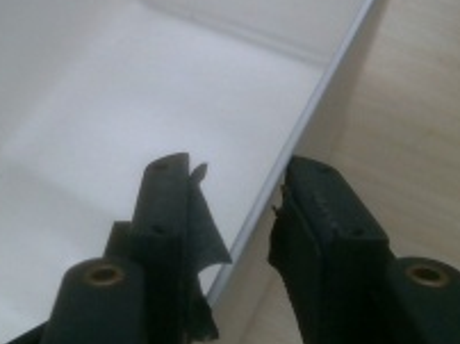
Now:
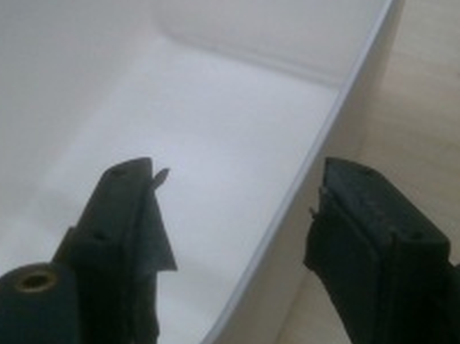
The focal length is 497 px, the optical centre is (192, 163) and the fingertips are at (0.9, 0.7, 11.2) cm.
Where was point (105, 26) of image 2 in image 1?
out of view
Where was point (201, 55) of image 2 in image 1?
[179, 25]
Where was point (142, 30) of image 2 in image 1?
out of view
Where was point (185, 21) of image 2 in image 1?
out of view
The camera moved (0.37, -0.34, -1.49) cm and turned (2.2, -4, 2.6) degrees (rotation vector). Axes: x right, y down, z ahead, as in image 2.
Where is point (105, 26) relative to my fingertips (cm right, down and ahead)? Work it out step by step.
Same point in image 1: out of view, so can't triangulate
Estimated depth ≈ 32.2 cm
Right of the camera = (x - centre x) * depth / focal length = (105 - 192) * 32.2 / 497 = -5.6 cm
Down from the camera = (y - centre y) * depth / focal length = (26 - 163) * 32.2 / 497 = -8.9 cm
Offset = (right, down, depth) - fingertips = (-5.6, -8.9, 32.2) - (0.9, 0.7, 11.2) = (-6.5, -9.6, 21.0) cm
Between the fingers? no
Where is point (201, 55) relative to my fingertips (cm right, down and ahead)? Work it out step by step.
Same point in image 1: (179, 25)
Lens distortion: small
With the camera's turn undone = (179, 25) rotated by (-2.2, 4, -2.6) degrees = (208, 45)
Parallax in y = 45 - 55 = -10 px
Pixels from centre = 45 - 163 = -118 px
Depth = (focal length * move down - pixels from centre * move ahead) / parallax = (497 * (-0.34) - (-118) * (-1.49)) / (-10) = (-168.98 - 175.82) / (-10) = -344.8 / (-10) = 34.5 cm
Right of the camera = (x - centre x) * depth / focal length = (201 - 192) * 34.5 / 497 = 0.6 cm
Down from the camera = (y - centre y) * depth / focal length = (55 - 163) * 34.5 / 497 = -7.5 cm
Offset = (right, down, depth) - fingertips = (0.6, -7.5, 34.5) - (0.9, 0.7, 11.2) = (-0.3, -8.2, 23.3) cm
Between the fingers? no
